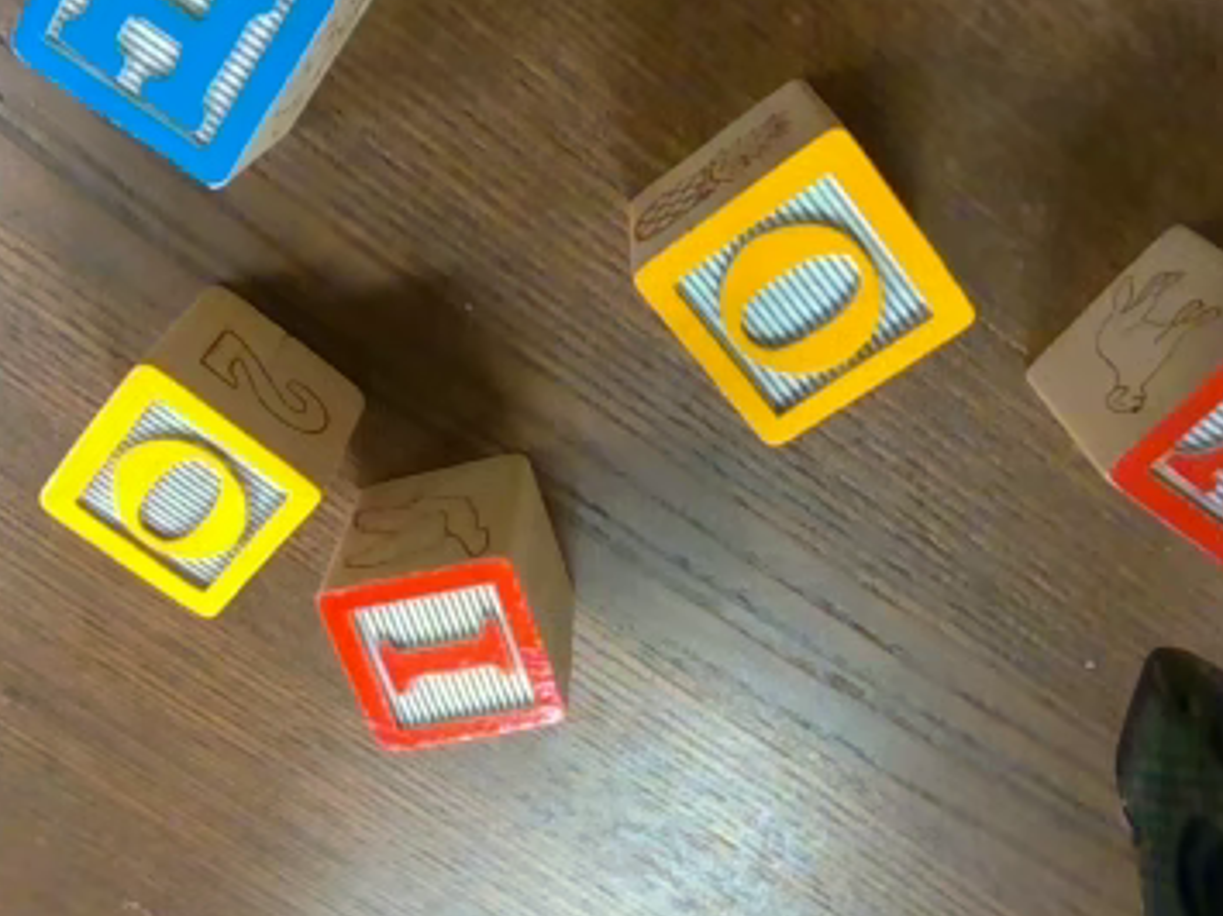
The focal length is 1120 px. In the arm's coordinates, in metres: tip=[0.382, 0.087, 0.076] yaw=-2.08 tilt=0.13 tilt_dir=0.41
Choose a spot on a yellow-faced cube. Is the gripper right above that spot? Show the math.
Yellow-faced cube: at (794, 280)
Going straight down, the gripper lands at: (553, 366)
Gap right in the image: about 0.029 m
Gap up in the image: about 0.026 m
Image right, in the arm's axes = (cos(yaw), sin(yaw)) = (cos(-2.08), sin(-2.08)) = (-0.487, -0.873)
Image up, in the arm's axes = (-sin(yaw), cos(yaw)) = (0.873, -0.487)
Move = gap right * image right + gap up * image up = 0.029 * (-0.487, -0.873) + 0.026 * (0.873, -0.487) = (0.009, -0.038) m
Target = tip + move = (0.382, 0.087) + (0.009, -0.038) = (0.391, 0.049) m
Length of the move = sqrt(0.009^2 + (-0.038)^2) = 0.039 m
Lined up (within 0.02 m)? 0.039 >= 0.02, so no
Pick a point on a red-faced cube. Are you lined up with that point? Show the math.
Red-faced cube: at (449, 597)
Going straight down, the gripper lands at: (553, 366)
Gap right in the image: about -0.012 m
Gap up in the image: about -0.023 m
Image right, in the arm's axes = (cos(yaw), sin(yaw)) = (cos(-2.08), sin(-2.08)) = (-0.487, -0.873)
Image up, in the arm's axes = (-sin(yaw), cos(yaw)) = (0.873, -0.487)
Move = gap right * image right + gap up * image up = -0.012 * (-0.487, -0.873) + (-0.023) * (0.873, -0.487) = (-0.014, 0.022) m
Target = tip + move = (0.382, 0.087) + (-0.014, 0.022) = (0.368, 0.109) m
Length of the move = sqrt((-0.014)^2 + 0.022^2) = 0.026 m
Lined up (within 0.02 m)? 0.026 >= 0.02, so no
